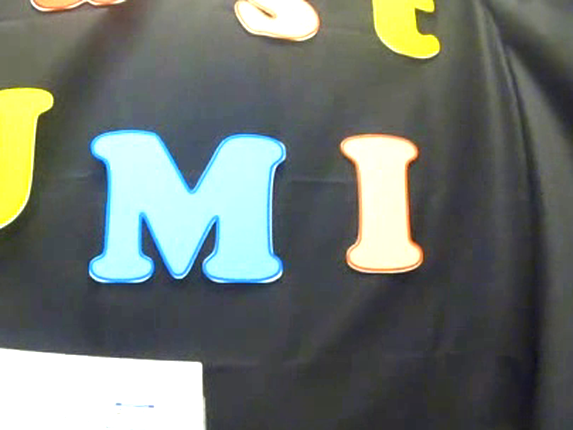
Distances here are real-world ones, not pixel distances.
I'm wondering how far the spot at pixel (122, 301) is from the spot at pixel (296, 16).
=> 74.0 centimeters
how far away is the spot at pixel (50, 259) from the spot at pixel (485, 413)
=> 99.1 centimeters
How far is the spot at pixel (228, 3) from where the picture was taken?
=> 83.7 centimeters
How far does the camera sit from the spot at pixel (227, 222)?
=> 79.4 centimeters
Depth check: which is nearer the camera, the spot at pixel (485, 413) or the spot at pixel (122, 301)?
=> the spot at pixel (122, 301)
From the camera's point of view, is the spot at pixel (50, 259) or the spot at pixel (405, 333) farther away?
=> the spot at pixel (405, 333)
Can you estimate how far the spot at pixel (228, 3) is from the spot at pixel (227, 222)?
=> 51.0 centimeters
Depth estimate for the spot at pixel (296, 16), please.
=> 88.5 centimeters
